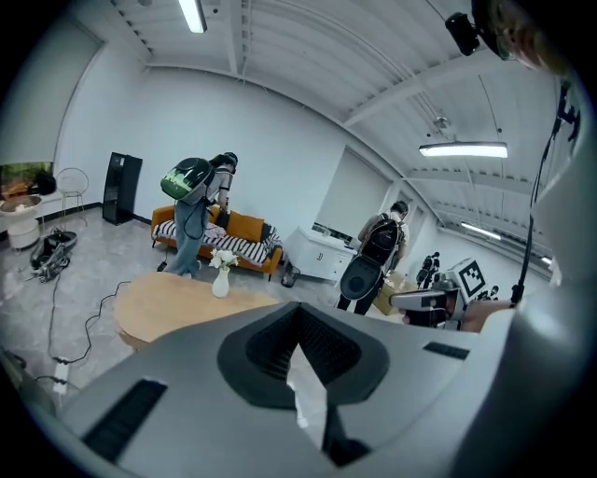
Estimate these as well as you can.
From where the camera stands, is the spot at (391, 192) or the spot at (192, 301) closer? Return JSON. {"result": "spot at (192, 301)"}
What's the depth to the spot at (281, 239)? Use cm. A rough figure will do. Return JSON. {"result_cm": 244}
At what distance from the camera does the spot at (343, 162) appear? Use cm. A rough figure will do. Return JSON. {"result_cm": 241}
